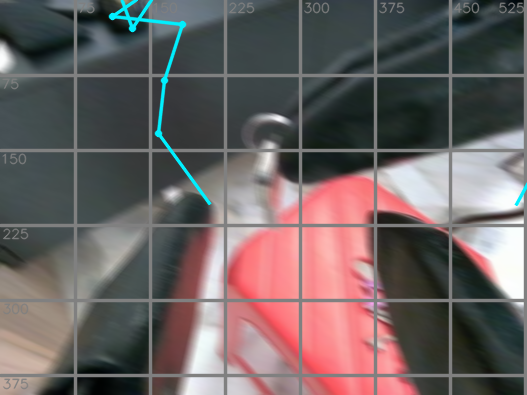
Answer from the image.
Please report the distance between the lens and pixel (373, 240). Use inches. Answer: 3.9 inches
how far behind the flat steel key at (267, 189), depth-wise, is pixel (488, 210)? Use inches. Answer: 36.3 inches
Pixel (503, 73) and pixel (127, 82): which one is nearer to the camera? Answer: pixel (503, 73)
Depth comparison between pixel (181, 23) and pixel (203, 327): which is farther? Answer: pixel (203, 327)
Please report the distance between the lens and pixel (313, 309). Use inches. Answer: 15.9 inches
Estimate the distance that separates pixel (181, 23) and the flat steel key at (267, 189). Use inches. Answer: 23.3 inches
